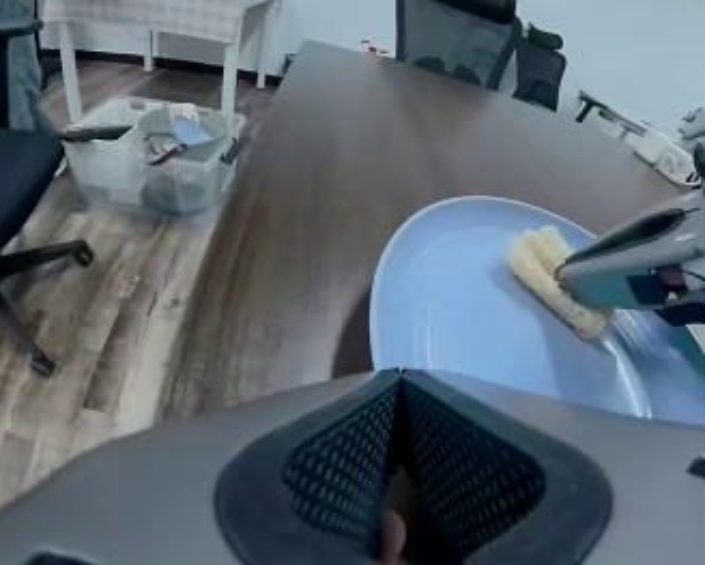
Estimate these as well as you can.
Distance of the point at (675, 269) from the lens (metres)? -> I'd estimate 0.115 metres.
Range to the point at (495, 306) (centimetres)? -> The camera is 20.2 centimetres from the point at (495, 306).
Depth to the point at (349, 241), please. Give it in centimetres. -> Close to 21.8 centimetres.
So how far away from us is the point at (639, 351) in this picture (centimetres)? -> Approximately 18.7 centimetres.
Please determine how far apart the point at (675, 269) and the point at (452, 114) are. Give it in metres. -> Roughly 0.414 metres.
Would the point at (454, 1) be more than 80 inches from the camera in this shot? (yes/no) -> No.
